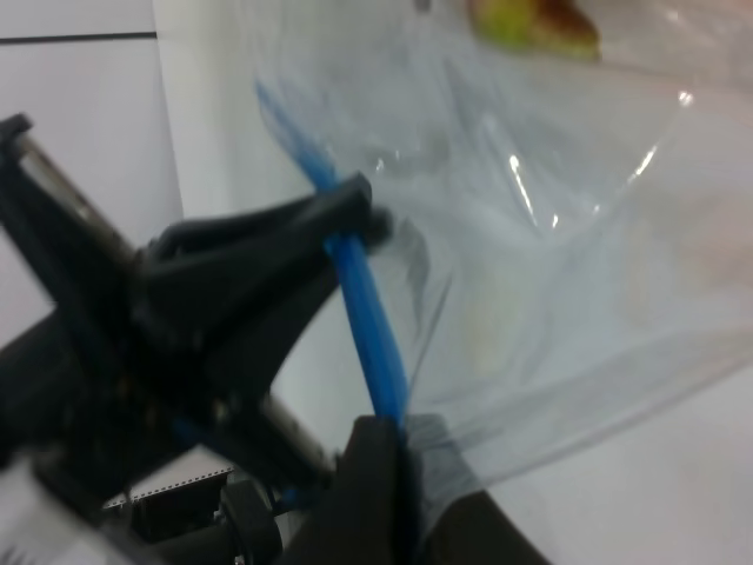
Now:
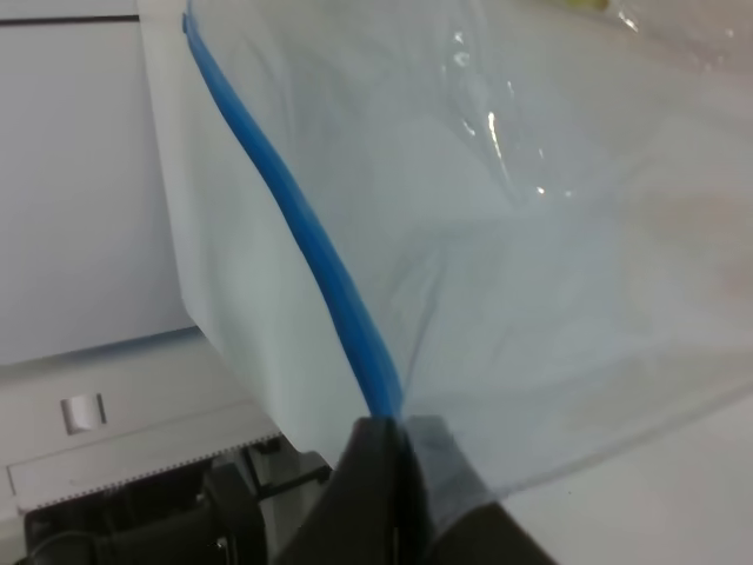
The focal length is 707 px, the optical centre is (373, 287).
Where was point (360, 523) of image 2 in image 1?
on the gripper
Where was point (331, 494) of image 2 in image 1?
on the gripper
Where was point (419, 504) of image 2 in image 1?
on the gripper
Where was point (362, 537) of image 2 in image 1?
on the gripper
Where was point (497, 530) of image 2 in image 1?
on the gripper
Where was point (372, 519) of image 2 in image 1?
on the gripper
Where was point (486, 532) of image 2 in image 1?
on the gripper
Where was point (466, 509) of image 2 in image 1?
on the gripper
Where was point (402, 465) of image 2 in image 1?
on the gripper
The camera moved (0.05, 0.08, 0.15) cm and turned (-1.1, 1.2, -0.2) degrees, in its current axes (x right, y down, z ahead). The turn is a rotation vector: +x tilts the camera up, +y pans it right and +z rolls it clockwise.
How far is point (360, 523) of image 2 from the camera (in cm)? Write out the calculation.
Same point in image 1: it moves with the camera, so can't triangulate
Depth by eye ≈ 8.5 cm
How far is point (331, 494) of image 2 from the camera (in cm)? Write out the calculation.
Same point in image 1: it moves with the camera, so can't triangulate
Depth by eye ≈ 9.1 cm
